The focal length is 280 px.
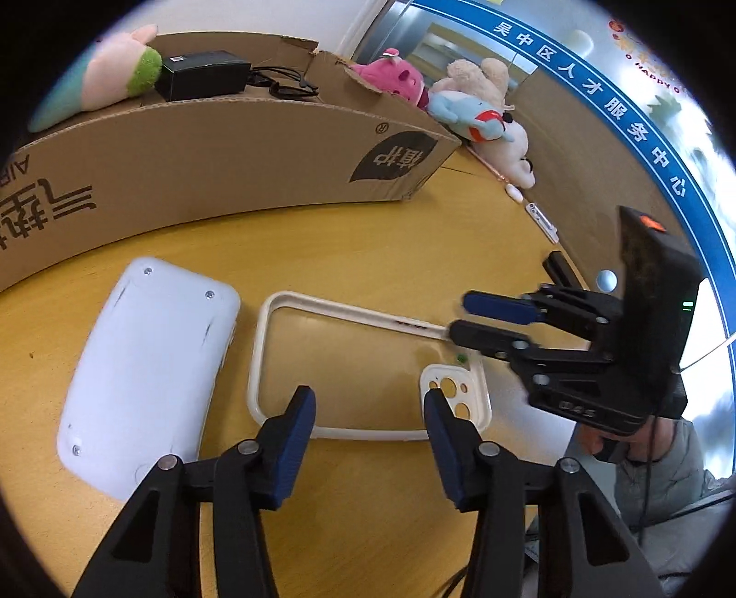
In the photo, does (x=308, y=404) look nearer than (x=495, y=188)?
Yes

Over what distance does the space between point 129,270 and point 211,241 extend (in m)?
0.06

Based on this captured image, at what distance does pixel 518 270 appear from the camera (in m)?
0.33

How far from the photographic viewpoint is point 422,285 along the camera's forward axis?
0.701 ft

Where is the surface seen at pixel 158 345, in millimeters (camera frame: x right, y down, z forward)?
(-79, 10, 84)

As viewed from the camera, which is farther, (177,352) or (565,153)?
(565,153)

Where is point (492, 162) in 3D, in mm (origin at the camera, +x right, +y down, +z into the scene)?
(282, -358, 535)

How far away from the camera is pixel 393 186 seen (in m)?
0.23

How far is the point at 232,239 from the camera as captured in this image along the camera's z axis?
0.504 feet

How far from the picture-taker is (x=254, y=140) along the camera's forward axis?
0.373 ft

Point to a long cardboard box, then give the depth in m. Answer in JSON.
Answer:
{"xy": [221, 157], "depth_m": 0.112}

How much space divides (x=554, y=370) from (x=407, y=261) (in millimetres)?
137

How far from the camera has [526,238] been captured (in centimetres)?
41.9

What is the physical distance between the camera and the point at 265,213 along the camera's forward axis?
175mm

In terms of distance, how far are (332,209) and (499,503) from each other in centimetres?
21.2

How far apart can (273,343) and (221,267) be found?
0.05m

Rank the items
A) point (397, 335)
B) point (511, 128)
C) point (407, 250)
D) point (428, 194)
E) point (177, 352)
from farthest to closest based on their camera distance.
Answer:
1. point (511, 128)
2. point (428, 194)
3. point (407, 250)
4. point (397, 335)
5. point (177, 352)

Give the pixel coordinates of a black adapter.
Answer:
(203,74)

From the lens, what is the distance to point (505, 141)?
1.527 ft
